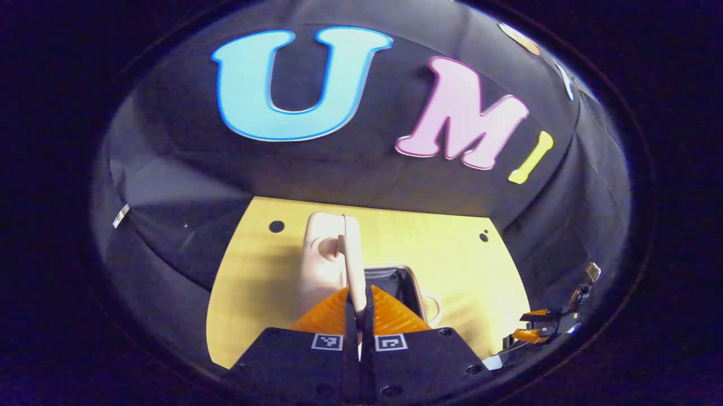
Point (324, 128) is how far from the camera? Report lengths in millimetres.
338 millimetres
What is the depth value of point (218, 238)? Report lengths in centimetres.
52.8 centimetres
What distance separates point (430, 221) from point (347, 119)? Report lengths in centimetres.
54.7 centimetres
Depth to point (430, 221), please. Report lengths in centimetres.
69.0 centimetres
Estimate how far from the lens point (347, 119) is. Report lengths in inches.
12.8 inches
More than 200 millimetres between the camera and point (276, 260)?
yes
